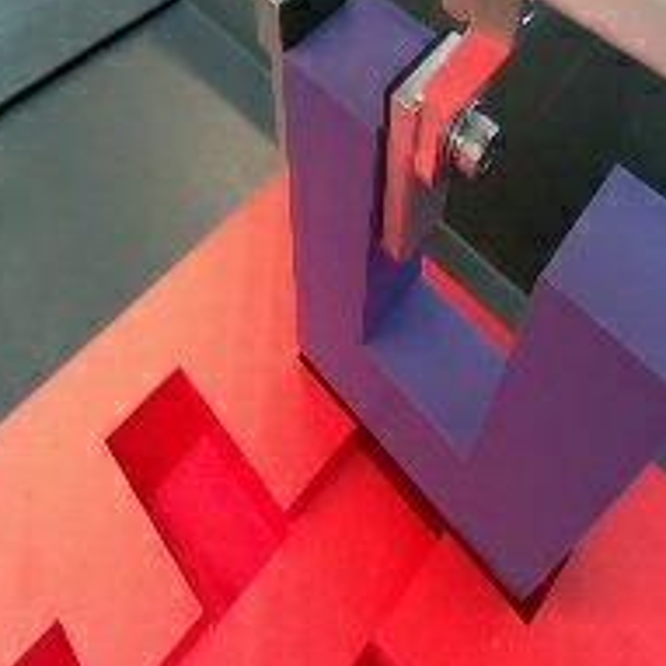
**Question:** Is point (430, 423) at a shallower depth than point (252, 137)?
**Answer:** yes

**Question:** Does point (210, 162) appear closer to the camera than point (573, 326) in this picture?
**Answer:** no

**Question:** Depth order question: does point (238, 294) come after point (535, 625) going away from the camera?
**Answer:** yes

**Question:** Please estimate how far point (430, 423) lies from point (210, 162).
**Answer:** 22 cm

